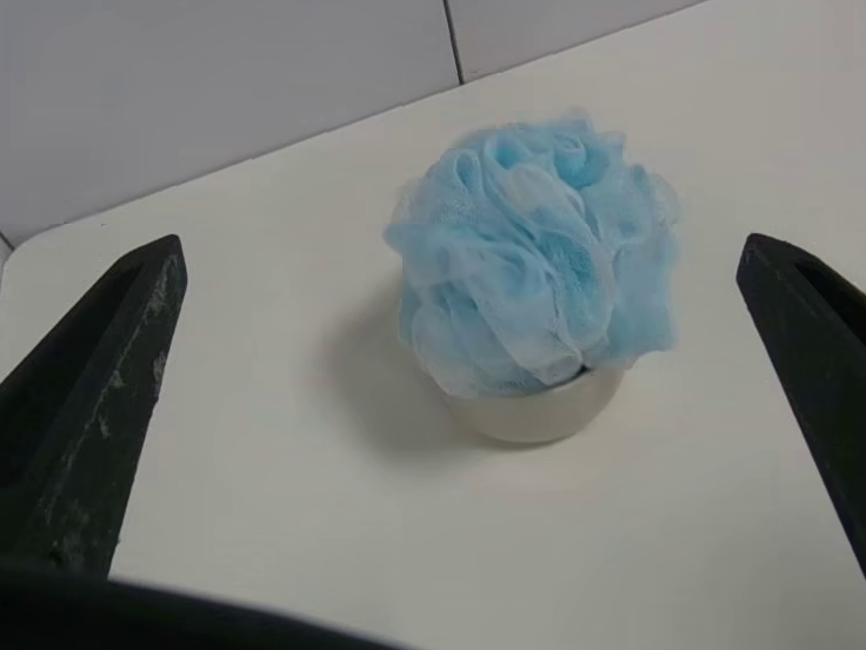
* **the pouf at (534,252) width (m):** 0.12
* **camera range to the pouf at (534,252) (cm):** 31
